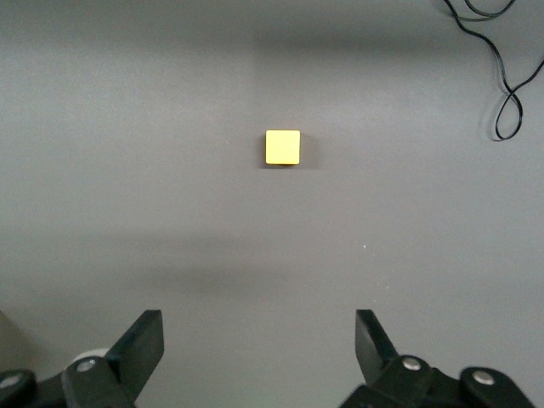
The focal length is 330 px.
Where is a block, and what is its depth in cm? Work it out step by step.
Position in the image: (282, 142)
Edges: (283, 130), (283, 164)
Size in the image = 164 - 130 = 34 px
Real size ≈ 5.0 cm
Distance from the camera = focal length * real size / size in the image = 330 * 5.0 / 34 = 48.5 cm
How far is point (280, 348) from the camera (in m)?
0.602
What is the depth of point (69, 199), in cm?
57.3
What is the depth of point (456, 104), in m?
0.514
